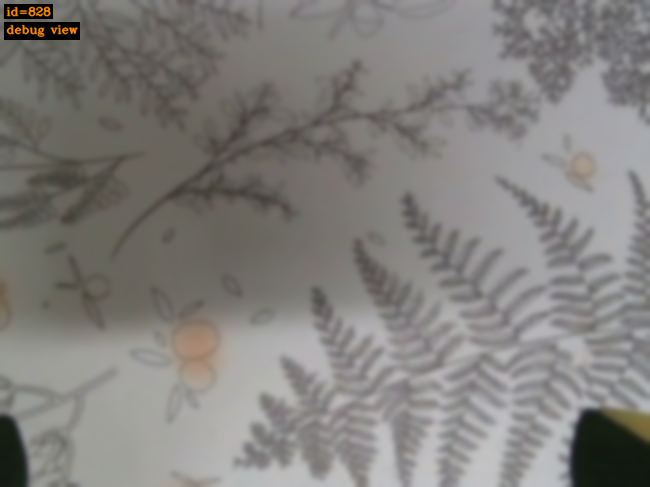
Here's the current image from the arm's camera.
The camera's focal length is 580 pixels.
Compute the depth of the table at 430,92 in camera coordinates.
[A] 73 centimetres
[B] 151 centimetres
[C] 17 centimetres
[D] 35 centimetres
[C] 17 centimetres

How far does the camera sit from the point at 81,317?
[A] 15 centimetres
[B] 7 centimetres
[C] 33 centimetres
[A] 15 centimetres

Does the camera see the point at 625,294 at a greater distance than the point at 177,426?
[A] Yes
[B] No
[A] Yes

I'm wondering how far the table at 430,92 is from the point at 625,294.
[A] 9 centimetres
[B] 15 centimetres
[A] 9 centimetres

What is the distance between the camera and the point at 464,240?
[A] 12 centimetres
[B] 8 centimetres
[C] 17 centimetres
[C] 17 centimetres

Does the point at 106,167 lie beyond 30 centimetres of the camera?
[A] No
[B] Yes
[A] No

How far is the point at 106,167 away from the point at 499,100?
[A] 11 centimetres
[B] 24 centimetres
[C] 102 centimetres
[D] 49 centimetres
[A] 11 centimetres

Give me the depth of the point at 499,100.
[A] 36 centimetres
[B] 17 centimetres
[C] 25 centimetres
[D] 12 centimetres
[B] 17 centimetres

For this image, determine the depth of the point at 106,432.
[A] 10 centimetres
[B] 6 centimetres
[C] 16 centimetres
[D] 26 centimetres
[C] 16 centimetres

